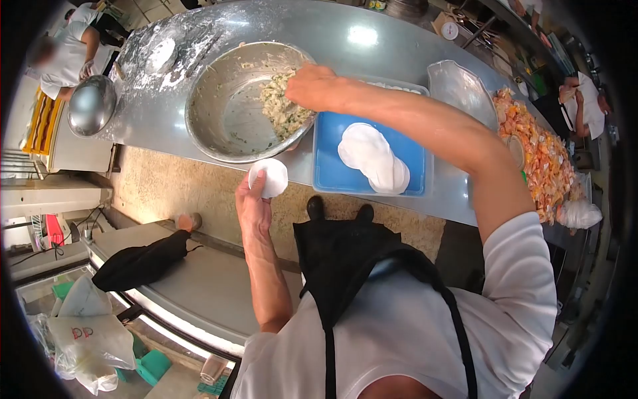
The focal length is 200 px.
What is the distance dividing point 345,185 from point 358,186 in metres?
0.032

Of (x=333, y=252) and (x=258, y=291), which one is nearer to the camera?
(x=258, y=291)

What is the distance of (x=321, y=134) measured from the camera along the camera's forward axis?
486 millimetres

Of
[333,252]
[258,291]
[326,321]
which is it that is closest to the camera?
[326,321]

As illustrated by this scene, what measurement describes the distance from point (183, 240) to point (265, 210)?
83.1cm

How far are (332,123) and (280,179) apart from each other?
7.95 inches

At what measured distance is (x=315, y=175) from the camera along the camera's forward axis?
490 millimetres

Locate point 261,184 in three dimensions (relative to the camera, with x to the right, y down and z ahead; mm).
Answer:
(-94, -16, 376)

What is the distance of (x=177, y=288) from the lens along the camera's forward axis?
768mm

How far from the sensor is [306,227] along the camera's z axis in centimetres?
75.7

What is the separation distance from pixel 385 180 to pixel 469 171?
256 millimetres

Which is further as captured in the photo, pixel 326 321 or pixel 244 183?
pixel 244 183

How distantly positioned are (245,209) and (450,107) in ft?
1.190

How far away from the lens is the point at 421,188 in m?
0.476

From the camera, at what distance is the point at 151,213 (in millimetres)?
1507

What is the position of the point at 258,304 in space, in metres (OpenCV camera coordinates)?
(-0.114, 0.234, 0.376)

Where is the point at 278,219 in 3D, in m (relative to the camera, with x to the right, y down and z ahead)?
(-0.231, 0.181, 1.401)

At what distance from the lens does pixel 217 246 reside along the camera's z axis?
4.108 ft

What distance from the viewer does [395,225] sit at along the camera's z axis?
1381mm

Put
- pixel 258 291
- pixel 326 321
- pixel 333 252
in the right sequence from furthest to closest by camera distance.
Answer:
1. pixel 333 252
2. pixel 258 291
3. pixel 326 321

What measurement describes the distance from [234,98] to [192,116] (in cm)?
16.6

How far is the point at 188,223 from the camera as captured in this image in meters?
1.278
